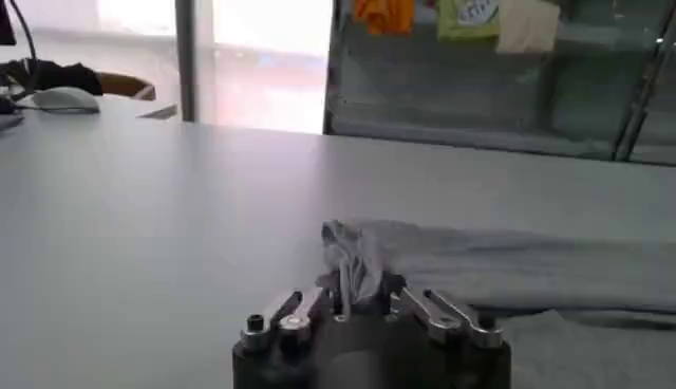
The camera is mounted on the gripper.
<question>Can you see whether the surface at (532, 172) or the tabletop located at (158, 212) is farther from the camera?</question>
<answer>the surface at (532, 172)</answer>
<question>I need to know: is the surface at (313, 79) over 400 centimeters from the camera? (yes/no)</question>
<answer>no</answer>
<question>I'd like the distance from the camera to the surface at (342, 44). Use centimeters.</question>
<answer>around 142 centimeters</answer>
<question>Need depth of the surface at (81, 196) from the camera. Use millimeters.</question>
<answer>around 319 millimeters</answer>
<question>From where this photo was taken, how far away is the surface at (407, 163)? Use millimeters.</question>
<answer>around 529 millimeters</answer>
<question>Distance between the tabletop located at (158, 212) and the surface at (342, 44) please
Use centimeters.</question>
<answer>around 130 centimeters</answer>
